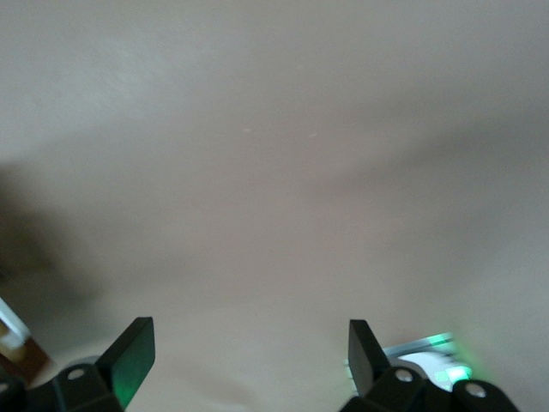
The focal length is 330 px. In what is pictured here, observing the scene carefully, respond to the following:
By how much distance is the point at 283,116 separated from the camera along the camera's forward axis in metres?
0.47

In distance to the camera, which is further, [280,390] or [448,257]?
[280,390]

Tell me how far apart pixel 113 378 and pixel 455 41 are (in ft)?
1.70

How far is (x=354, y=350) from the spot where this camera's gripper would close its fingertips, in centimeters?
5.1

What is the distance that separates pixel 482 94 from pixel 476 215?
0.620ft

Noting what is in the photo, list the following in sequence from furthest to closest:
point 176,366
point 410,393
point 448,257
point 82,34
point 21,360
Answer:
point 176,366, point 448,257, point 21,360, point 82,34, point 410,393

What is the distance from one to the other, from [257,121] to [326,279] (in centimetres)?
29.1

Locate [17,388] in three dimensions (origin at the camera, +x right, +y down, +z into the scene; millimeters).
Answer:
(-88, 62, 112)

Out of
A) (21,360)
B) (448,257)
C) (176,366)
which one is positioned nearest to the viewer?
(21,360)

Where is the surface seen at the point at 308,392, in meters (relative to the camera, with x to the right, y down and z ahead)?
(0.065, 0.382, 0.680)

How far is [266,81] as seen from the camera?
1.486ft

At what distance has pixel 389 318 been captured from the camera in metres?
0.61

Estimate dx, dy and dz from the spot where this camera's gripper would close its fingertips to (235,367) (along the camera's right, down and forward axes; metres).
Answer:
(-0.070, 0.256, 0.487)

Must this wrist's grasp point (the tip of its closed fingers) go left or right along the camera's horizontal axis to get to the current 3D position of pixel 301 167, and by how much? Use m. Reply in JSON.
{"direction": "right", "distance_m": 0.048}

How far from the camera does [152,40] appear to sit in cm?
43.3

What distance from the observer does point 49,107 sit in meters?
0.46

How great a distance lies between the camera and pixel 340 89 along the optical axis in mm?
458

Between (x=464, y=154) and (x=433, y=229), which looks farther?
(x=433, y=229)

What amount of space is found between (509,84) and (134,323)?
54.5cm

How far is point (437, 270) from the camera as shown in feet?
1.88

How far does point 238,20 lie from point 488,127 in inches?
15.12

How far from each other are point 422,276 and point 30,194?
2.151 ft

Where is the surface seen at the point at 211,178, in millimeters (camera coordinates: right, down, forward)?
(-99, -44, 504)

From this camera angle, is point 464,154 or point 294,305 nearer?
point 464,154

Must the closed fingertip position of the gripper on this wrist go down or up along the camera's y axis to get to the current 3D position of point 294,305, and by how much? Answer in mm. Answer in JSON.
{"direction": "down", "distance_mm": 116}

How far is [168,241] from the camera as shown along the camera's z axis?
545 millimetres

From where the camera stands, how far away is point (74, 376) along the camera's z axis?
10.4cm
